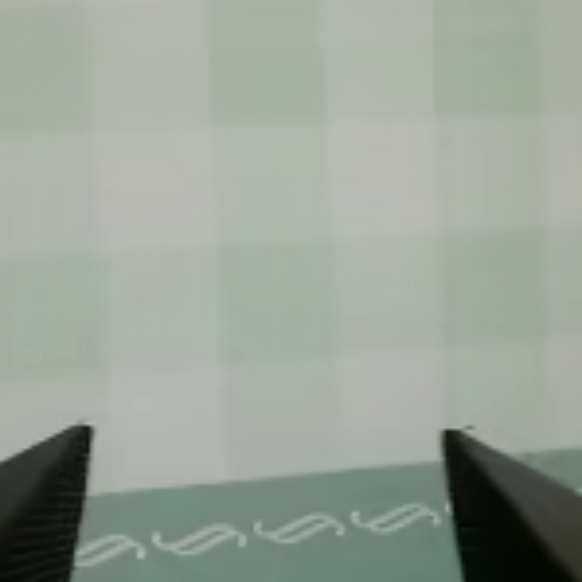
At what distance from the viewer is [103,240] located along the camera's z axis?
313mm

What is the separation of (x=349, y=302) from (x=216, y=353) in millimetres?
50

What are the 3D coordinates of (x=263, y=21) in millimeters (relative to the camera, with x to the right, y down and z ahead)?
(-9, -91, 319)

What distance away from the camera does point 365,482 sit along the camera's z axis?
1.087ft

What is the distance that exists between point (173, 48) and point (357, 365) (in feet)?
0.41

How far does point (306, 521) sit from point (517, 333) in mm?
101

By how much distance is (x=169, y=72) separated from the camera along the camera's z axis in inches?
12.39

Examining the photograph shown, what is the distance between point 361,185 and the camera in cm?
32.8

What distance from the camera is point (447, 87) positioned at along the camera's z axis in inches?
13.06

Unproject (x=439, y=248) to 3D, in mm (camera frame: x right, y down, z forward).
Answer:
(53, -15, 334)

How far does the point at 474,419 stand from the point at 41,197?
6.69 inches

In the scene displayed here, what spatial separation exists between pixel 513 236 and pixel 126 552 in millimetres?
175

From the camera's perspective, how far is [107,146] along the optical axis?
1.024ft

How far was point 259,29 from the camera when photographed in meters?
0.32

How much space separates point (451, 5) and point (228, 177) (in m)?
0.10

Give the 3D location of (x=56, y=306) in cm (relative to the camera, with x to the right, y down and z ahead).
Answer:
(-7.8, 0.5, 31.1)

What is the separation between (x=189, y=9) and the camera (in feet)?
1.03

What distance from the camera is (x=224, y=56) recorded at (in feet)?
1.04
